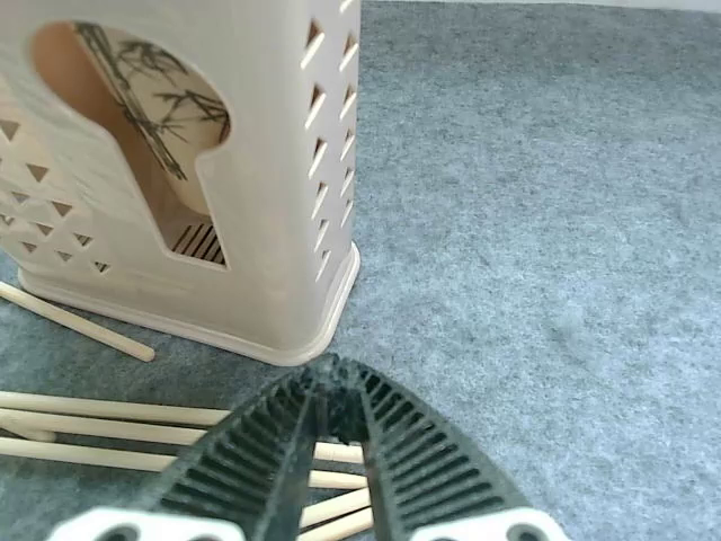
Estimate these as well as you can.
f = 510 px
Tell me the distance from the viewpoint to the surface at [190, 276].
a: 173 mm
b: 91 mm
a
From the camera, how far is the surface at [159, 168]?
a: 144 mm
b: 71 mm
a
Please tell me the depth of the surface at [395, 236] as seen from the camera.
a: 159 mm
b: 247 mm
b
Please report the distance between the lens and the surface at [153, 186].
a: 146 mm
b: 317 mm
a
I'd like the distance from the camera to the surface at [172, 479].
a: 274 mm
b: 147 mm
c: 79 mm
c
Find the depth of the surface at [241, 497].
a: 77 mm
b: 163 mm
a
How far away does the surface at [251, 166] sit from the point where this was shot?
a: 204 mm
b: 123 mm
b
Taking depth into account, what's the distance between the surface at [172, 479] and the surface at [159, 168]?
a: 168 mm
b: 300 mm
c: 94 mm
c
